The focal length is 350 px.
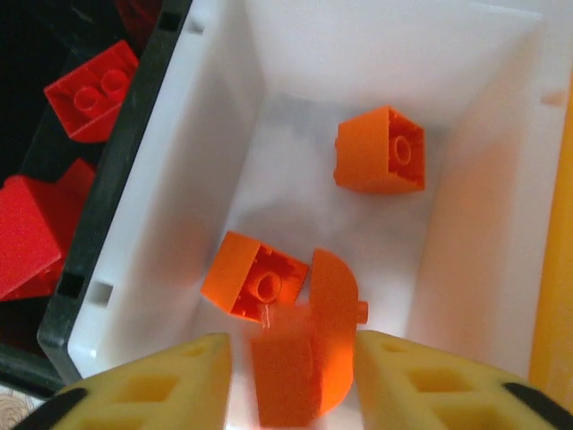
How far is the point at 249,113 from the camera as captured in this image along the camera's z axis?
16.9 centimetres

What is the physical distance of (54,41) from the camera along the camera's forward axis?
0.194 metres

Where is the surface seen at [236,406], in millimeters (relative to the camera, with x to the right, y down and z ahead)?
(-25, 90, 163)

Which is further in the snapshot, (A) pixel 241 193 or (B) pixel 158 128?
(A) pixel 241 193

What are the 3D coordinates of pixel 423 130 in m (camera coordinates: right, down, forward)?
(0.064, -0.040, 0.165)

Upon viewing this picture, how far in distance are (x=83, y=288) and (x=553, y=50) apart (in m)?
0.153

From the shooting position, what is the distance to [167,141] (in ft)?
0.349

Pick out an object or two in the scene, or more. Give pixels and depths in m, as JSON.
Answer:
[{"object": "black bin", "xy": [133, 152], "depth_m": 0.107}, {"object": "white bin", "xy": [215, 161], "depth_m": 0.144}, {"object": "rounded orange brick", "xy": [336, 315], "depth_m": 0.133}]

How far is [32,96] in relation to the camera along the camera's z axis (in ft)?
0.624

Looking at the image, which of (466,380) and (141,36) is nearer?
(466,380)

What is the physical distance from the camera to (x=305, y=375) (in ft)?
0.410

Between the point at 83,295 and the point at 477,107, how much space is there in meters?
0.157

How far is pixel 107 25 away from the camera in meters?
0.172

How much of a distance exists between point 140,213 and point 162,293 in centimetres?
3.9

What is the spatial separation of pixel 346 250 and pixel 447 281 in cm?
5.3

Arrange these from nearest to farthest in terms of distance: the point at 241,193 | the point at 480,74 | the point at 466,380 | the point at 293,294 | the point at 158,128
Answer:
the point at 466,380 → the point at 158,128 → the point at 480,74 → the point at 293,294 → the point at 241,193

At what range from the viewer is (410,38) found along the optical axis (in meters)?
0.126

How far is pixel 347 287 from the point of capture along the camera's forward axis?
134 mm
